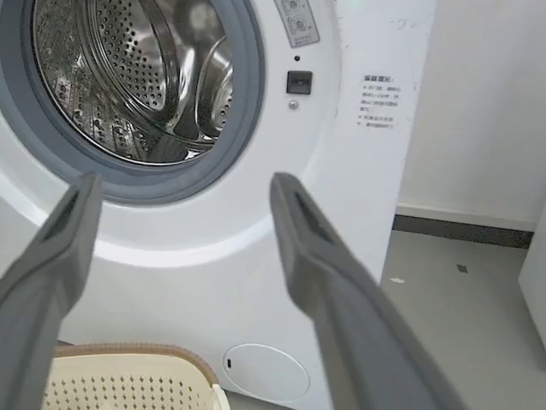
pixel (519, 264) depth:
97.1 centimetres
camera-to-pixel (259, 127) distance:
42.9 centimetres
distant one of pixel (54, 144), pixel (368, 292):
pixel (54, 144)
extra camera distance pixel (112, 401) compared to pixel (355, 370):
48.1 centimetres
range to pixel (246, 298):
52.7 centimetres
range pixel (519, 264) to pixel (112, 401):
82.1 centimetres
